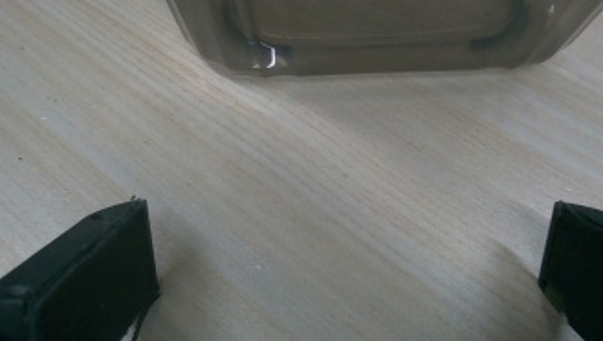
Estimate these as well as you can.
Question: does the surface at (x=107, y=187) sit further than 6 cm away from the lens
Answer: yes

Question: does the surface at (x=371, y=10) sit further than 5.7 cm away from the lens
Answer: yes

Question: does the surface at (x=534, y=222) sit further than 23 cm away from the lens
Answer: no

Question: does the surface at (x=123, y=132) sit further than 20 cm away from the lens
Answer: no

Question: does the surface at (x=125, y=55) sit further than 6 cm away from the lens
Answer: yes

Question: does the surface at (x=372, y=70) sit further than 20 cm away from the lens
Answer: no

